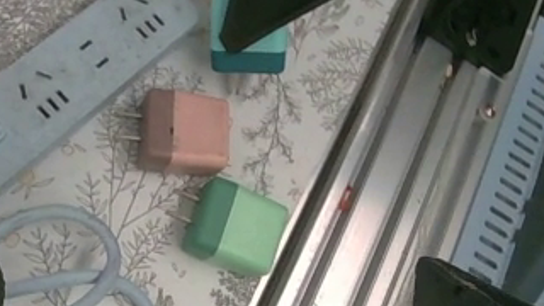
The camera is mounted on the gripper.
Q1. Should someone behind the camera, looking the same way, grab the grey-blue power strip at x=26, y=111 with their left or right hand if they want to reach across their body?
A1. right

Q2. Which arrow key, right or left, moves a cursor on this image from the green plug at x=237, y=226 toward the grey-blue power strip?
A2. left

Q3. Rejecting the object shown higher in the frame, which of the green plug or the grey-blue power strip would be chosen?
A3. the green plug

Q4. A graduated filter darkens the photo progressively toward its bottom edge. Which of the green plug or the grey-blue power strip gets darkened more?
A4. the green plug

